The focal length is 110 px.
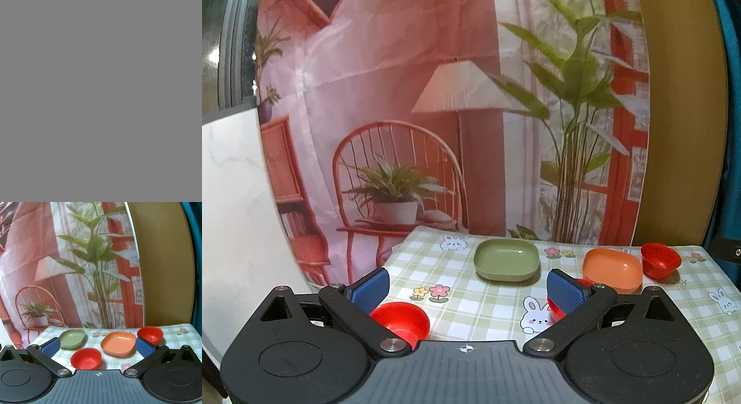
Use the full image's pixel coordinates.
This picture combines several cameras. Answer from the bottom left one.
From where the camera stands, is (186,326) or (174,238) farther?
(186,326)

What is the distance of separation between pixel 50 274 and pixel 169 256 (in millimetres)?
649

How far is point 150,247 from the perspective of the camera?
503 mm

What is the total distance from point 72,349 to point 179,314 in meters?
0.605

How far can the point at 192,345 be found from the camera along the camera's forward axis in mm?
370

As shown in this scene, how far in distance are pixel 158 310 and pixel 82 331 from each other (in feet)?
1.427

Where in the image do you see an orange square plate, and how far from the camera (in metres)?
(117, 344), 0.500 metres

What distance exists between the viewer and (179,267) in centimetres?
47.9

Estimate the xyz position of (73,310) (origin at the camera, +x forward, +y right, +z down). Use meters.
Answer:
(0.715, -0.169, 0.048)

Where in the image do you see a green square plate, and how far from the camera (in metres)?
(72, 338), 0.595 metres

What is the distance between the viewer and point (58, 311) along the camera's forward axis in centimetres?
73.9

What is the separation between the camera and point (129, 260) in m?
0.526

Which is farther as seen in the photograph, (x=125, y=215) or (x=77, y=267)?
(x=77, y=267)

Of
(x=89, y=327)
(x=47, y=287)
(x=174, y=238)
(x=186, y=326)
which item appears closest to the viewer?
(x=174, y=238)

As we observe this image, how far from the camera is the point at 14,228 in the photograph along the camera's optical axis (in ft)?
1.678

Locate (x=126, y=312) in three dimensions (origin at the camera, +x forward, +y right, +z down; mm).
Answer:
(630, 140, 52)

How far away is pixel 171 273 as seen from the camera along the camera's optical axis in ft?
1.667

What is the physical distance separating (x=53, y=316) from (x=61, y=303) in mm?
147

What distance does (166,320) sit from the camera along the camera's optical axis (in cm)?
59.8
